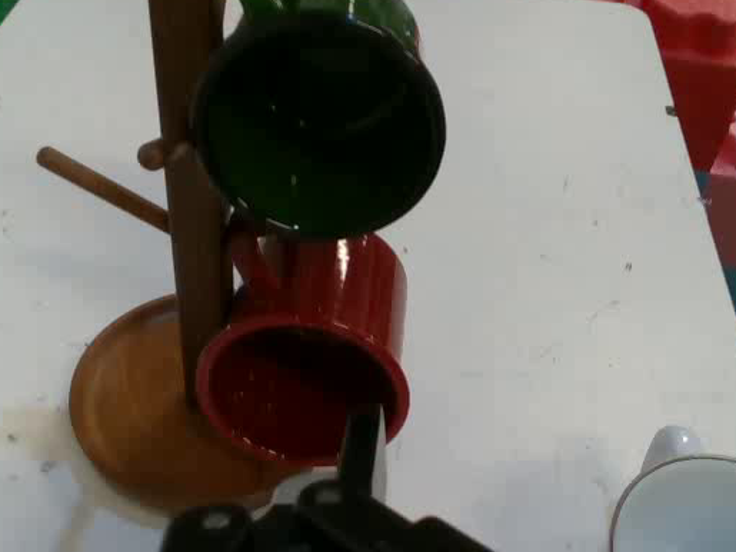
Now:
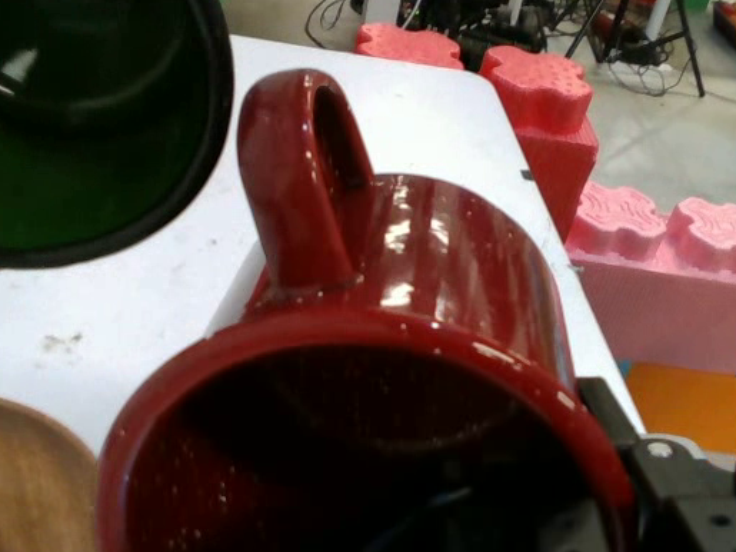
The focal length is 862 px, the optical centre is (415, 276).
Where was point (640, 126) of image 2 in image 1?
out of view
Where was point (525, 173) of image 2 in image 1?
[669, 109]
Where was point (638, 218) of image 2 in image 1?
out of view
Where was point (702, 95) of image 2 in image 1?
out of view
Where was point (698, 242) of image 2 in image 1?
out of view
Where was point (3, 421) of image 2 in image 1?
hidden
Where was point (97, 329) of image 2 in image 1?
hidden
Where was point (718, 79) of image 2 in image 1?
out of view
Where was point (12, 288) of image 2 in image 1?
hidden
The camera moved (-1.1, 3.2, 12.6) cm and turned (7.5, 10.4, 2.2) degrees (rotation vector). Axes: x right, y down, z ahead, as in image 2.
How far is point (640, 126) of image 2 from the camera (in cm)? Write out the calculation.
In image 1: out of view, so can't triangulate
Depth ≈ 227.3 cm
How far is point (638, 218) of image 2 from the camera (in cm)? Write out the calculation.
In image 1: out of view, so can't triangulate
Depth ≈ 110.0 cm
